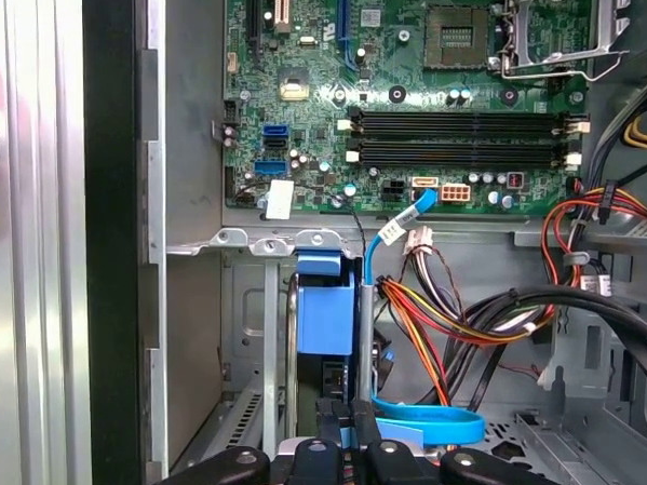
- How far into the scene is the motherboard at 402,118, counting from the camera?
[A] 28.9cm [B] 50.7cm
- [A]
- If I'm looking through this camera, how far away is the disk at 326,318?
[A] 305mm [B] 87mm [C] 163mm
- [C]
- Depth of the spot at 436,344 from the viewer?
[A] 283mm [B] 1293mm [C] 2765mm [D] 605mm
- [A]
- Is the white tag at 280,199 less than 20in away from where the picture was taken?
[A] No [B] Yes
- [B]
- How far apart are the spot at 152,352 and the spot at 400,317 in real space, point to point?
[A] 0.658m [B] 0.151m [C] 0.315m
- [B]
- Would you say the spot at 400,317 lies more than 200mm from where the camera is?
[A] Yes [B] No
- [A]
